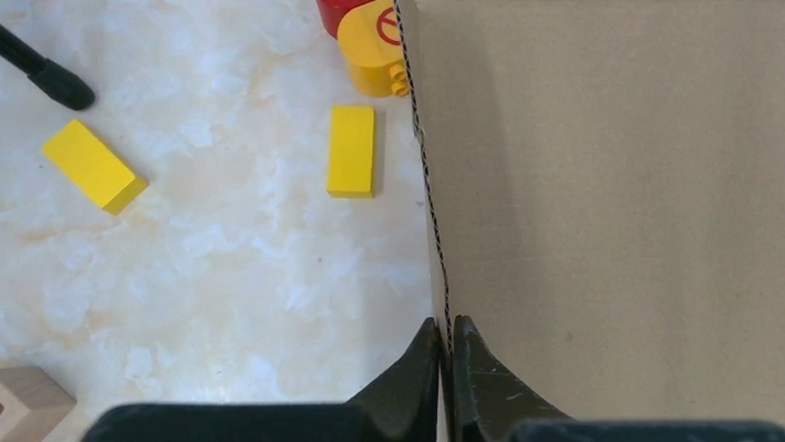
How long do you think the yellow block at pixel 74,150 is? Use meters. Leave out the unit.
0.053

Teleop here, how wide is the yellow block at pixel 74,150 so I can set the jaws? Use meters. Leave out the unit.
0.026

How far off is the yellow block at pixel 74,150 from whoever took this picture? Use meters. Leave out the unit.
0.257

